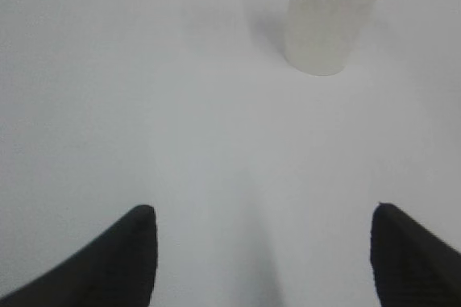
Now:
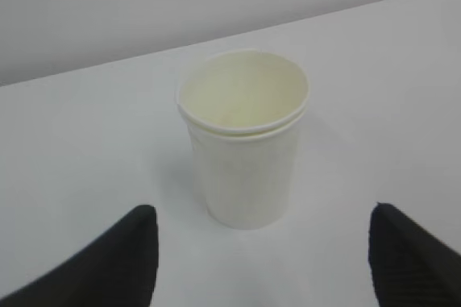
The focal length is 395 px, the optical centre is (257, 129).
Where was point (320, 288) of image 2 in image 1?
[348, 119]
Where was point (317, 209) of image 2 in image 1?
[363, 77]
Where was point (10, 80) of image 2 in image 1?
out of view
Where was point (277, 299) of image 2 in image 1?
[315, 114]
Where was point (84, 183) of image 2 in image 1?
[193, 8]
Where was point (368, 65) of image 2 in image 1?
out of view
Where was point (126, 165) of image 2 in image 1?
[225, 6]
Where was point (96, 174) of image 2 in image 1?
[202, 5]
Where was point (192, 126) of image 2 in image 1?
out of view
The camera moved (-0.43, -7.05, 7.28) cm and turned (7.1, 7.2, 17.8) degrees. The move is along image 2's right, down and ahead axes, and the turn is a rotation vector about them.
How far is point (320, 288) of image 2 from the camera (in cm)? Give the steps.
In image 1: (348, 119)
Lens distortion: small
With the camera's turn undone = (348, 119) rotated by (-7.1, -7.2, -17.8) degrees = (298, 148)
Disparity in y = 148 - 288 = -140 px
Pixels from centre = 148 - 129 = 19 px
Depth = (focal length * move down - pixels from centre * move ahead) / disparity = (395 * (-7.05) - 19 * 7.28) / (-140) = (-2784.75 - 138.32) / (-140) = -2923.07 / (-140) = 20.9 cm
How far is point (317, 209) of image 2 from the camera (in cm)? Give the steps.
In image 1: (363, 77)
Lens distortion: small
With the camera's turn undone = (363, 77) rotated by (-7.1, -7.2, -17.8) degrees = (298, 105)
Disparity in y = 105 - 209 = -104 px
Pixels from centre = 105 - 129 = -24 px
Depth = (focal length * move down - pixels from centre * move ahead) / disparity = (395 * (-7.05) - (-24) * 7.28) / (-104) = (-2784.75 - (-174.72)) / (-104) = -2610.03 / (-104) = 25.1 cm
